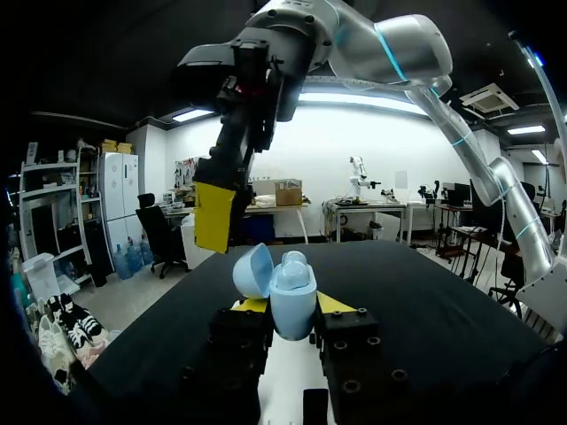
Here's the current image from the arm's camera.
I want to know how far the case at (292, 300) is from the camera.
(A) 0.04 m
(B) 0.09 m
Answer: B
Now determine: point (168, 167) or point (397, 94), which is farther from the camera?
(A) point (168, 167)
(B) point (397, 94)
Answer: A
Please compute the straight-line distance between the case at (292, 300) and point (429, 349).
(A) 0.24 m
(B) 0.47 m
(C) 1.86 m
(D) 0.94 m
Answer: A
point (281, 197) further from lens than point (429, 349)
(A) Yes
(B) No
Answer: A
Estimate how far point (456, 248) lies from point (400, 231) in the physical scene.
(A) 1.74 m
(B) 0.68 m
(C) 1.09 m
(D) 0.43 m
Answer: C
